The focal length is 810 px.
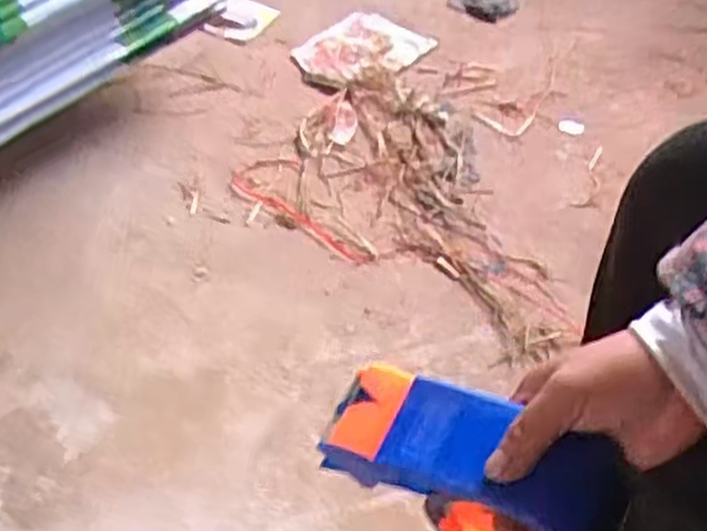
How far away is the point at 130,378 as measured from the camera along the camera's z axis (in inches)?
36.23

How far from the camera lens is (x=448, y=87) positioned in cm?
142.5

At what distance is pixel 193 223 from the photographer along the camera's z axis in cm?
110.6

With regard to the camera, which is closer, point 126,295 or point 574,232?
point 126,295

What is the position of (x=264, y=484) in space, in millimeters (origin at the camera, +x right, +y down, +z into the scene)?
(-94, 232, 854)

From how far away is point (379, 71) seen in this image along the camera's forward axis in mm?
1403

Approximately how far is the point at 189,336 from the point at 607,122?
0.90m

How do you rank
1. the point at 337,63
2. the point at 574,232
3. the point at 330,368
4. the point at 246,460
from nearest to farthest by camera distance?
the point at 246,460 < the point at 330,368 < the point at 574,232 < the point at 337,63

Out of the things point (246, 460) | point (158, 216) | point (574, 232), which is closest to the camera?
point (246, 460)

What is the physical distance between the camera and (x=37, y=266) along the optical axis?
0.99 m

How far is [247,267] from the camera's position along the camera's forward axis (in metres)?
1.08

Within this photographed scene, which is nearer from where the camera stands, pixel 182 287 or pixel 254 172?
pixel 182 287

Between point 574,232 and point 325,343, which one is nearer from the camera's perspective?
point 325,343

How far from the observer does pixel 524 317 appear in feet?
3.57

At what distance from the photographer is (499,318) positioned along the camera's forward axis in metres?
1.08

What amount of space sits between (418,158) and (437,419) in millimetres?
891

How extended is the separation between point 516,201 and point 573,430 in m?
0.90

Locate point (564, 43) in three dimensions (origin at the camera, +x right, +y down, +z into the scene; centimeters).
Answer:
(41.1, -43.2, 159.8)

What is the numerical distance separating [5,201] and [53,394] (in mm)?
269

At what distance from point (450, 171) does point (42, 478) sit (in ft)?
2.46

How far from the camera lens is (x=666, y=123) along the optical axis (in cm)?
150.0

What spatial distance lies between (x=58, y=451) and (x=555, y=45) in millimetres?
1188

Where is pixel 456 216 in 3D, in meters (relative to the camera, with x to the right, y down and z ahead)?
(0.152, -0.073, 1.201)
